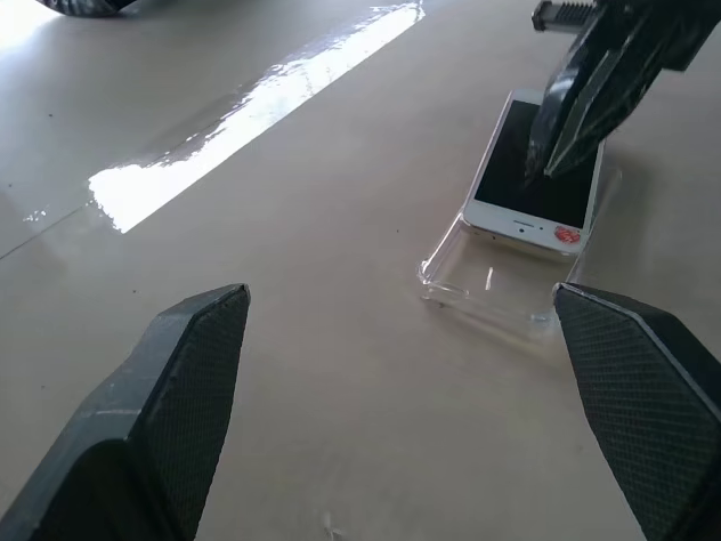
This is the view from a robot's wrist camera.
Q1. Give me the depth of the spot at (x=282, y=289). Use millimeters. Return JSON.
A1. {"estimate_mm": 186}

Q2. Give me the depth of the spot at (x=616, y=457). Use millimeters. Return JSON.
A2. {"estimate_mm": 78}

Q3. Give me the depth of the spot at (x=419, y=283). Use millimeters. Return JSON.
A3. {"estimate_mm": 188}

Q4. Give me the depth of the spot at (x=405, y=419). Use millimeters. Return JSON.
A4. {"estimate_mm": 149}

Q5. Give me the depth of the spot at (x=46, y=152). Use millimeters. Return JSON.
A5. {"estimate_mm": 261}

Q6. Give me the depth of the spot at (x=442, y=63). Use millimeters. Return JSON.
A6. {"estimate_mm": 309}

